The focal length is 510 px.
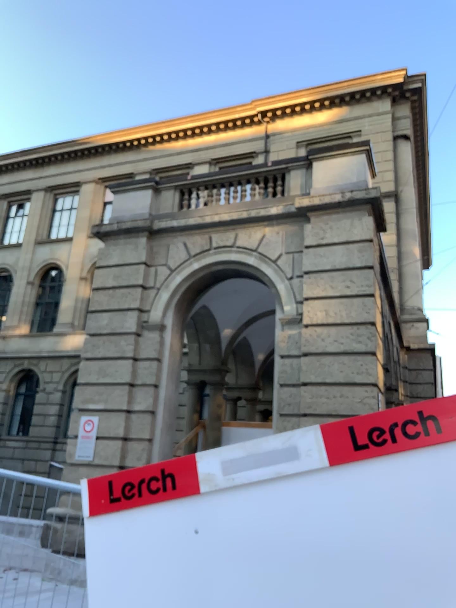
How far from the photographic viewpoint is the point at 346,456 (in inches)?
71.2

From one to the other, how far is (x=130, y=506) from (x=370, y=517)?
0.91 metres

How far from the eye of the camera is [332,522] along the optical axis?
1.77 metres

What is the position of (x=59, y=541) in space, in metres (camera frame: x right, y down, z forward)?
(-0.79, 1.15, 2.41)

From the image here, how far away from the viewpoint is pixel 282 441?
1.89 m

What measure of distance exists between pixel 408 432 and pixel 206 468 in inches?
29.8

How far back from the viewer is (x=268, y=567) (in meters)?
1.79

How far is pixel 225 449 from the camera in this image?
6.47 ft

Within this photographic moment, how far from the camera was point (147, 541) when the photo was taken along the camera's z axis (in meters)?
1.96

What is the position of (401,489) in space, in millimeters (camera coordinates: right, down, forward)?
(587, 646, 1722)

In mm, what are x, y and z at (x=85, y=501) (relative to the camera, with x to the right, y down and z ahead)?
(-573, 825, 2070)

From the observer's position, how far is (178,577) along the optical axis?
1880mm

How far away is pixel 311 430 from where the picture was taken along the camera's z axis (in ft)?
6.17

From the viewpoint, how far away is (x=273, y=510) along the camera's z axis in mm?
1849
